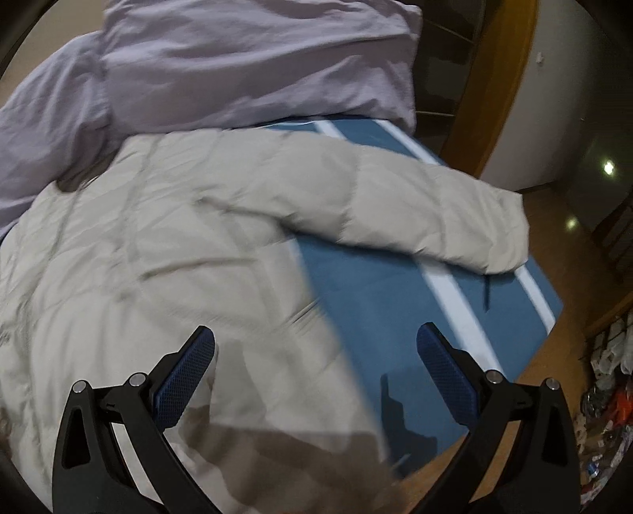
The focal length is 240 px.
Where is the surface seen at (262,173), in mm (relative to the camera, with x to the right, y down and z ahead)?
(-49, -79, 215)

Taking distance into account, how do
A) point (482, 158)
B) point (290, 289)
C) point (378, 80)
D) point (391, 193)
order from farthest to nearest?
1. point (482, 158)
2. point (378, 80)
3. point (391, 193)
4. point (290, 289)

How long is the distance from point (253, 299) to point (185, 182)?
0.525ft

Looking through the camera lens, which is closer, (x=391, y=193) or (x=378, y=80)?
(x=391, y=193)

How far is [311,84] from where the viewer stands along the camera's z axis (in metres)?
0.337

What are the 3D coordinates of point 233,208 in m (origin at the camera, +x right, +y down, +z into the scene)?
(-0.069, -0.041, 0.194)

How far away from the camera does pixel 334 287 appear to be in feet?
0.644

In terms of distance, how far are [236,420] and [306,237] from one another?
0.537 feet

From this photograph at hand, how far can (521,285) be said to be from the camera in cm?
21.0

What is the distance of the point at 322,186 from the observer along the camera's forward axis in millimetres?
215

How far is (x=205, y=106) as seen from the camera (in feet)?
0.997

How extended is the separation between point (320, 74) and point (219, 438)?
47.3cm

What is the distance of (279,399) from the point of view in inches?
4.28

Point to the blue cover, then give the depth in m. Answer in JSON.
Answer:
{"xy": [376, 301], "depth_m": 0.191}

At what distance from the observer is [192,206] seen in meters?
0.190

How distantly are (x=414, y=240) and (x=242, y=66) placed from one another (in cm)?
34.4

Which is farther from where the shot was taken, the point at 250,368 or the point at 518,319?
the point at 518,319

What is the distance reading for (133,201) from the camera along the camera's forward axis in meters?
0.212
